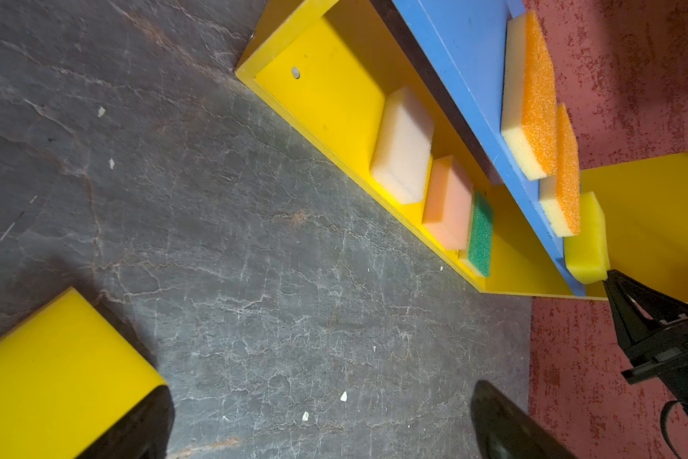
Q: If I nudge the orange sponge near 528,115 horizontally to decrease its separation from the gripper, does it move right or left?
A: left
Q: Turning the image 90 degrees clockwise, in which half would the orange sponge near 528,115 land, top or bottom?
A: bottom
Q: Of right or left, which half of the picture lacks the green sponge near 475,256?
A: left
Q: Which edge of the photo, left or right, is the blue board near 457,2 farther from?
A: left
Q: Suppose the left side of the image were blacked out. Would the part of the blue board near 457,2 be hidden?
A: no
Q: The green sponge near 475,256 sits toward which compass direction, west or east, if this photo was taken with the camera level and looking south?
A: west
